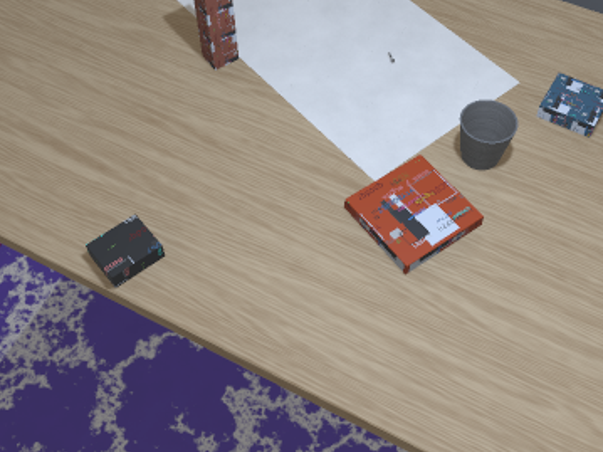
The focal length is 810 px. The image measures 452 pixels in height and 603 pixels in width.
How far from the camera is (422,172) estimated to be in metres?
1.150

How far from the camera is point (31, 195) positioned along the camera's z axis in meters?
1.166

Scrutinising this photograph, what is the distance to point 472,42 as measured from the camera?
4.349 feet

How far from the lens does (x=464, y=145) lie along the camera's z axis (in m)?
1.150

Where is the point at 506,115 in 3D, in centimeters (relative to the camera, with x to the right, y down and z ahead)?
(29.1, -15.8, 115.1)

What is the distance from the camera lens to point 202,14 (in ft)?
4.000

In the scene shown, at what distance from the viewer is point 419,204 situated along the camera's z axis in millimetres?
1119

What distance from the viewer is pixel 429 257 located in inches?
42.95

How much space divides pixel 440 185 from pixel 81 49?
0.632m

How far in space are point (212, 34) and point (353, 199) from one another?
34.7 centimetres

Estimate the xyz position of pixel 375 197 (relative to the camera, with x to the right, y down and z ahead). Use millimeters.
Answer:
(103, -40, 1127)

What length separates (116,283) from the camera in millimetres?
1071
